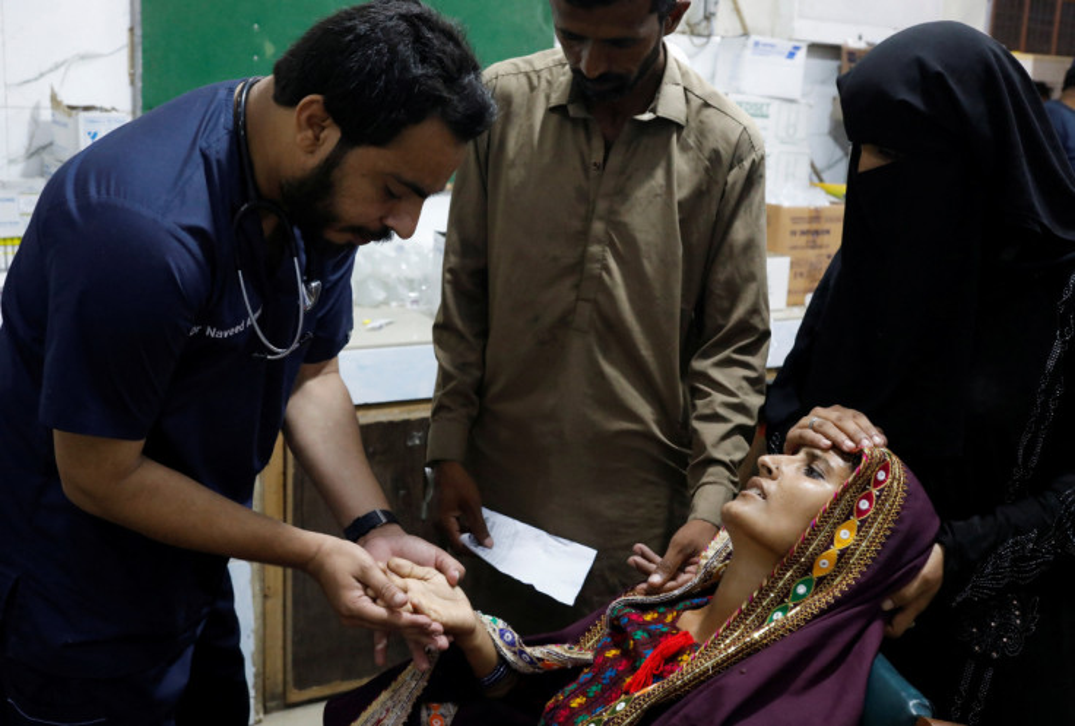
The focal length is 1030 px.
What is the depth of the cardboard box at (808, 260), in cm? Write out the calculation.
Edge pixels: (800, 206), (800, 305)
True size ≈ 34.6 cm
Size in the image = 305 - 206 = 99 px
Depth = focal length · true size / size in the image = 1030 · 34.6 / 99 = 360.0 cm
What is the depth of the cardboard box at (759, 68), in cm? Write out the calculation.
Edge pixels: (715, 61), (804, 72)
True size ≈ 34.0 cm
Size in the image = √((804 - 715)² + (72 - 61)²) = 90 px
Depth = focal length · true size / size in the image = 1030 · 34.0 / 90 = 389.1 cm
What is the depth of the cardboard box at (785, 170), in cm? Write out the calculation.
Edge pixels: (784, 145), (784, 203)
True size ≈ 23.0 cm
Size in the image = 203 - 145 = 58 px
Depth = focal length · true size / size in the image = 1030 · 23.0 / 58 = 408.4 cm
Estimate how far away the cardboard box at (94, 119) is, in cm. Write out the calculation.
Edge pixels: (51, 119), (130, 119)
True size ≈ 22.3 cm
Size in the image = 130 - 51 = 79 px
Depth = focal length · true size / size in the image = 1030 · 22.3 / 79 = 290.7 cm
